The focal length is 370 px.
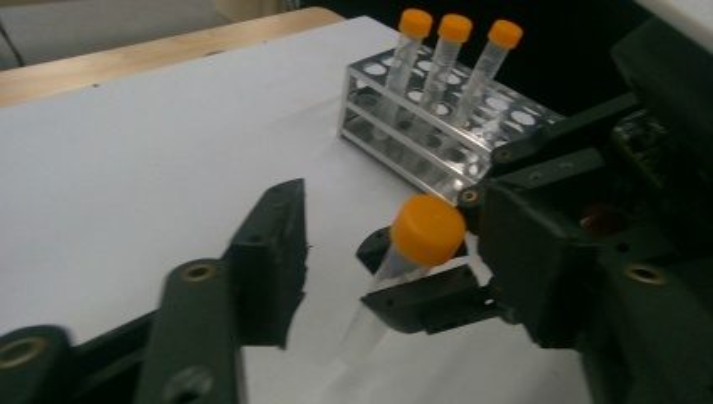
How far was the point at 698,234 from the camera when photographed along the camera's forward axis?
0.09 metres

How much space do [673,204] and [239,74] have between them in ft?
1.28

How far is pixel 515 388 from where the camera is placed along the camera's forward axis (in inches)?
8.29

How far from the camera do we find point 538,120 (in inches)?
11.26

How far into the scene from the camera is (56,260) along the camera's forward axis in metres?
0.22

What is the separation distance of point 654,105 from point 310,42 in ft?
1.43

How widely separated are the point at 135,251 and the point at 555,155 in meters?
0.24

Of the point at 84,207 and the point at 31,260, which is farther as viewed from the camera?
the point at 84,207

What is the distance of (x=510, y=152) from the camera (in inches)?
5.60

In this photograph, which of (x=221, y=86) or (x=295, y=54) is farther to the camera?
(x=295, y=54)

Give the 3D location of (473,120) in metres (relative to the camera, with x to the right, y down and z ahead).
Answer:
(0.088, -0.060, 0.270)

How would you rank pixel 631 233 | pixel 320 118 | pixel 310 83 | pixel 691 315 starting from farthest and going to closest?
pixel 310 83
pixel 320 118
pixel 631 233
pixel 691 315

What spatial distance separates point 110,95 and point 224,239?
0.671 ft

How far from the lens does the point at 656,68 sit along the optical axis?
9.6 centimetres

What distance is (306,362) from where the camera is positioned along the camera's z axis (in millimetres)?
203

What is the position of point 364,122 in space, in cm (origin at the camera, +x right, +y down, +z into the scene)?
(0.9, -7.2, 33.3)

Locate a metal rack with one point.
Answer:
[446, 133]

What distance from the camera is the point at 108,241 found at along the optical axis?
0.23 m
